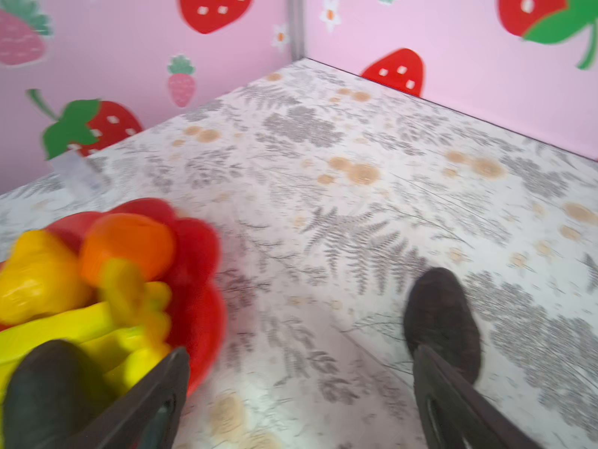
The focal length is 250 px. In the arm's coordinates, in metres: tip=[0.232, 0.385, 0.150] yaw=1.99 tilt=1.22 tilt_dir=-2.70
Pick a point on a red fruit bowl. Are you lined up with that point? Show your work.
Red fruit bowl: pixel (197, 307)
Going straight down, the gripper lands at: (308, 417)
Offset right in the picture ≈ -0.093 m
Offset up in the picture ≈ 0.069 m
Picture right, in the arm's axes = (cos(yaw), sin(yaw)) = (cos(1.99), sin(1.99)) = (-0.407, 0.913)
Picture up, in the arm's axes = (-sin(yaw), cos(yaw)) = (-0.913, -0.407)
Move = offset right × picture right + offset up × picture up = -0.093 × (-0.407, 0.913) + 0.069 × (-0.913, -0.407) = (-0.025, -0.113) m
New position = tip + move = (0.232, 0.385) + (-0.025, -0.113) = (0.207, 0.272) m
Length of the move = √((-0.025)² + (-0.113)²) = 0.116 m
Lined up (within 0.02 m)? 0.116 ≥ 0.02, so no
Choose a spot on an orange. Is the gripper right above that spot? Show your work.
Orange: pixel (124, 236)
Going straight down, the gripper lands at: (308, 417)
Offset right in the picture ≈ -0.160 m
Offset up in the picture ≈ 0.117 m
Picture right, in the arm's axes = (cos(yaw), sin(yaw)) = (cos(1.99), sin(1.99)) = (-0.407, 0.913)
Picture up, in the arm's axes = (-sin(yaw), cos(yaw)) = (-0.913, -0.407)
Move = offset right × picture right + offset up × picture up = -0.160 × (-0.407, 0.913) + 0.117 × (-0.913, -0.407) = (-0.042, -0.194) m
New position = tip + move = (0.232, 0.385) + (-0.042, -0.194) = (0.190, 0.191) m
Length of the move = √((-0.042)² + (-0.194)²) = 0.198 m
Lined up (within 0.02 m)? 0.198 ≥ 0.02, so no
